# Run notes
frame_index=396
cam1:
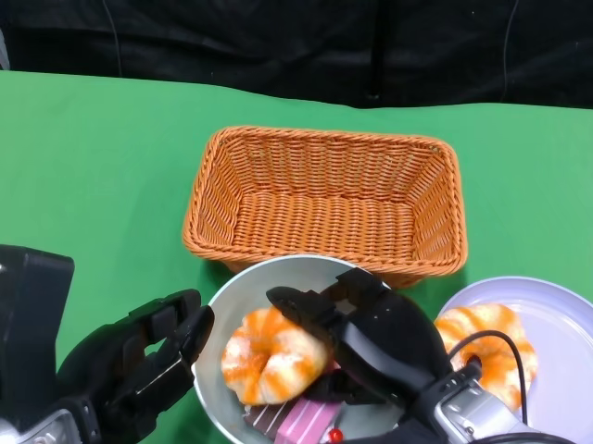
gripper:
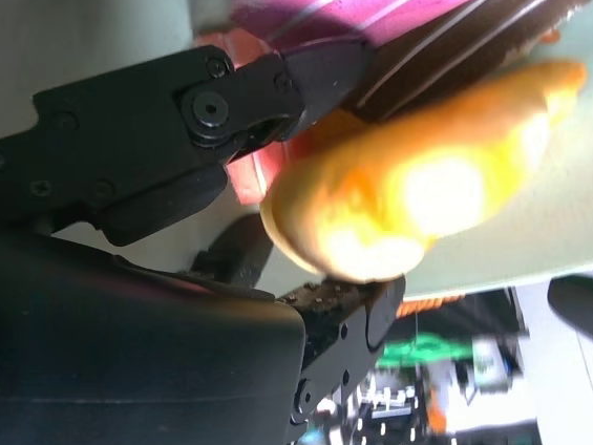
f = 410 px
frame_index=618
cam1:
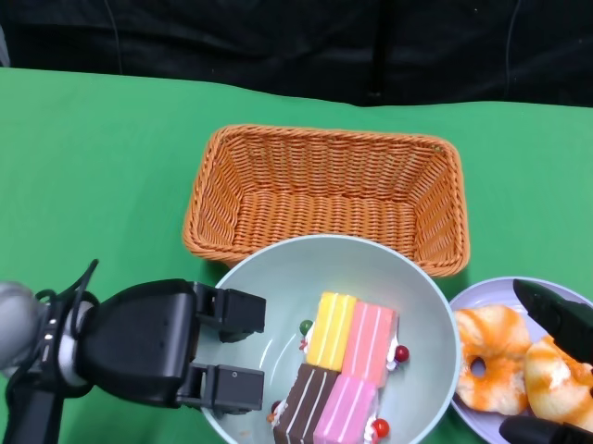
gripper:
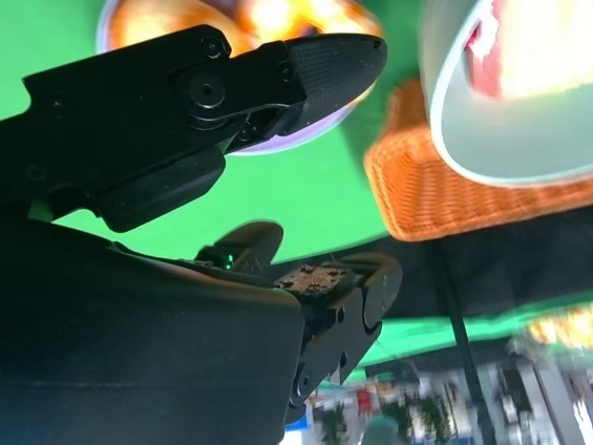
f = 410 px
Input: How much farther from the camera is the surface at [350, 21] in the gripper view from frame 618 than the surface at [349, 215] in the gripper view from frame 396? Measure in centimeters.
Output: 14.8 centimetres.
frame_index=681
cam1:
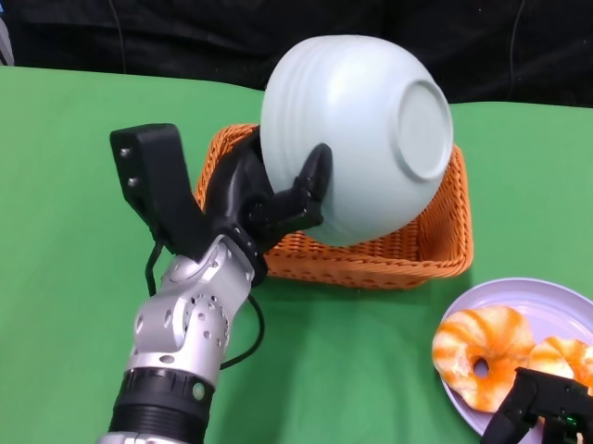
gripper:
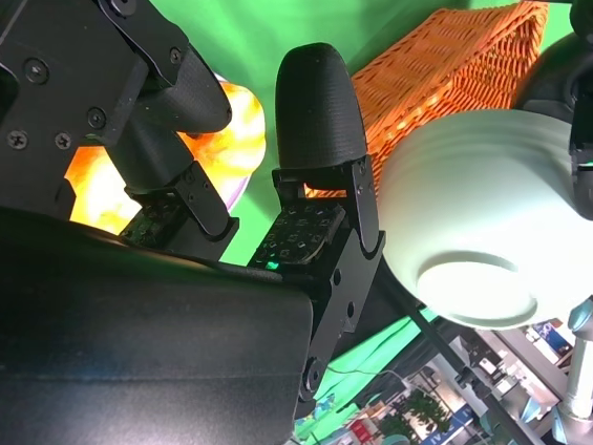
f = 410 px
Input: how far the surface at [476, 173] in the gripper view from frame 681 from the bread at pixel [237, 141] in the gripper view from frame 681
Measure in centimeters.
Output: Approx. 16.1 centimetres.
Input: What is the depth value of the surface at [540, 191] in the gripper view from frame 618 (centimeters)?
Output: Approx. 40.7 centimetres.
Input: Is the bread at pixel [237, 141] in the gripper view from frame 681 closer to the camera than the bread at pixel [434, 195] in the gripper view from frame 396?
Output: No.
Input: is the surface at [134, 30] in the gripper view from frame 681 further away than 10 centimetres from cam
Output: No.
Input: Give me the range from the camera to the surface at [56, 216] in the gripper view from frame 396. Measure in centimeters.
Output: Approx. 6.4 centimetres.
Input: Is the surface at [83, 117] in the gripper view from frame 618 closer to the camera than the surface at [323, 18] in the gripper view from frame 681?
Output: Yes.
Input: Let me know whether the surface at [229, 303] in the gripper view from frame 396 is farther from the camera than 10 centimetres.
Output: No.
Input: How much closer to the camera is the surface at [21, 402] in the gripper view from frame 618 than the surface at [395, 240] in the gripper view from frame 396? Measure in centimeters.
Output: 5.6 centimetres.
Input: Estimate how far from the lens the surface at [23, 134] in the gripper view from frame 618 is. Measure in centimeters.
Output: Approx. 6.4 centimetres.
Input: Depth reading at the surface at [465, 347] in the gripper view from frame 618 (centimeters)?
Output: Approx. 78.2 centimetres.
